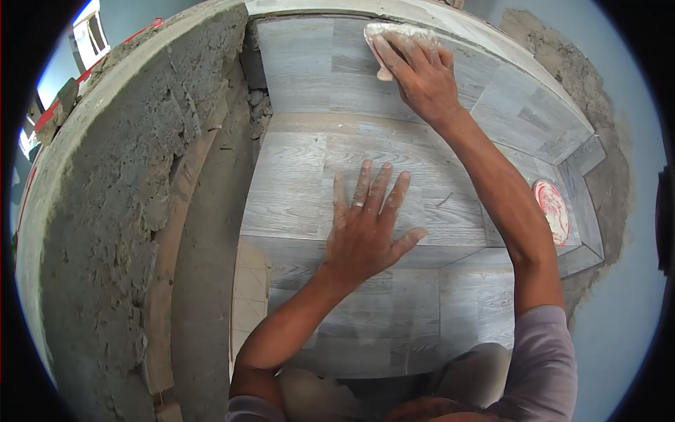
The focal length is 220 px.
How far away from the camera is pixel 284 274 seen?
47.3cm

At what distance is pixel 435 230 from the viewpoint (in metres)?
0.315

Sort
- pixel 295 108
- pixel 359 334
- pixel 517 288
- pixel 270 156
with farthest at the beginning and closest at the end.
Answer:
pixel 359 334 > pixel 295 108 > pixel 270 156 > pixel 517 288

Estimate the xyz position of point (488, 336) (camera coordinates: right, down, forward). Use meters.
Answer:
(0.400, 0.321, 0.433)

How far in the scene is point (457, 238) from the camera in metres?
0.313

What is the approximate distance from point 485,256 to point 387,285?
0.312 m

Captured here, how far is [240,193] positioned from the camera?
0.385 metres

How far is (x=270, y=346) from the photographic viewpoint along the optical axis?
26.4 centimetres

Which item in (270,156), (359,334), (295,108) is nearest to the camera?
(270,156)

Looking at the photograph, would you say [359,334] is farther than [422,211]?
Yes

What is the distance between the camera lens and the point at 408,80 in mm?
205

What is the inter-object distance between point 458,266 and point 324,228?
15.58 inches

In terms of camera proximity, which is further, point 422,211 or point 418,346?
point 418,346

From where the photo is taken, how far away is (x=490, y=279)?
1.620 feet

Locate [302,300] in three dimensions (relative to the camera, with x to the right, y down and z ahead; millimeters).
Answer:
(-56, 111, 279)

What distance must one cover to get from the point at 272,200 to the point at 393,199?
18.1cm

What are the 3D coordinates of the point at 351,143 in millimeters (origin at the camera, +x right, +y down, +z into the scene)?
(13, -134, 365)

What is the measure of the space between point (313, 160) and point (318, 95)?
0.431ft

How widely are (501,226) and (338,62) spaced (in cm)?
35.2

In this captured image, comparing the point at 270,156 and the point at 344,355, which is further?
the point at 344,355

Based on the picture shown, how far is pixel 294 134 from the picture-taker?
0.368 metres

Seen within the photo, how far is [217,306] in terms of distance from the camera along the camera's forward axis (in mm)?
279

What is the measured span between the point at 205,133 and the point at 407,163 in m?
0.317
